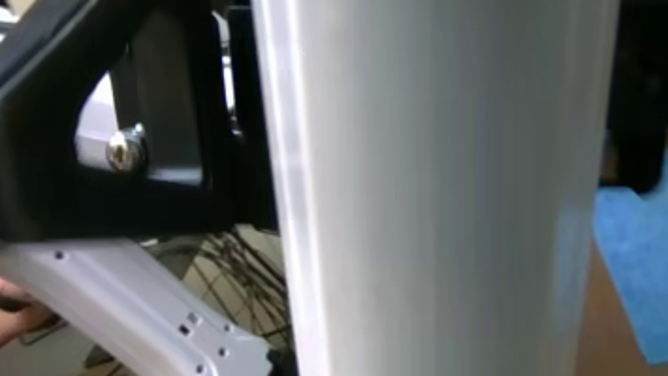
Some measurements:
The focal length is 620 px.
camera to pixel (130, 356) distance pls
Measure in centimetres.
around 41.4 centimetres
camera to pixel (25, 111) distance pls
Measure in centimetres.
around 7.5 centimetres
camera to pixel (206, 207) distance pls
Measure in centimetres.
around 11.3 centimetres
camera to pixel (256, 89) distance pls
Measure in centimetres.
around 12.9 centimetres
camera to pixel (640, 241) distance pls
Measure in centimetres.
around 59.0 centimetres
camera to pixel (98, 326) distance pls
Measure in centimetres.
around 40.8 centimetres
